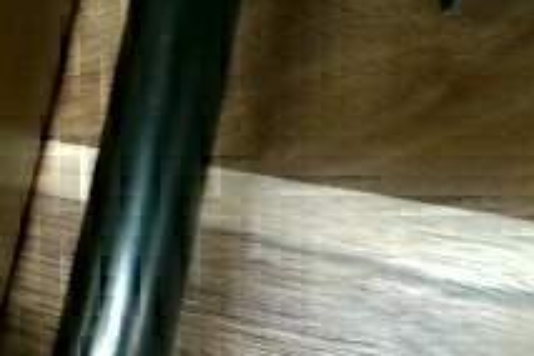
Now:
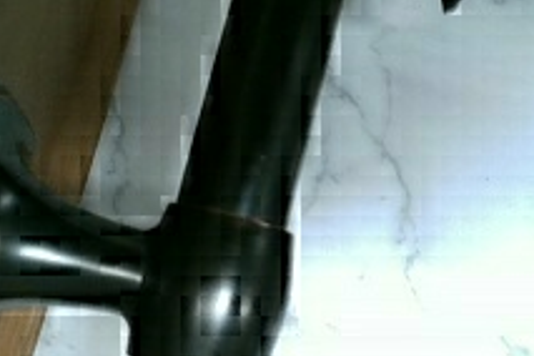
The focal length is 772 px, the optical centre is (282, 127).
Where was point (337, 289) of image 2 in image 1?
out of view
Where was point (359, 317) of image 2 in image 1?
out of view
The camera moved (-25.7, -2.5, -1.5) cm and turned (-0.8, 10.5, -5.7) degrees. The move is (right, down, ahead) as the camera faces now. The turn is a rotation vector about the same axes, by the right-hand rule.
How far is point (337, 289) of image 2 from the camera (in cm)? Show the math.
In image 1: out of view, so can't triangulate
Estimated depth ≈ 21.8 cm
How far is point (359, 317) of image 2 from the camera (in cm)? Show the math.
In image 1: out of view, so can't triangulate
Estimated depth ≈ 21.7 cm
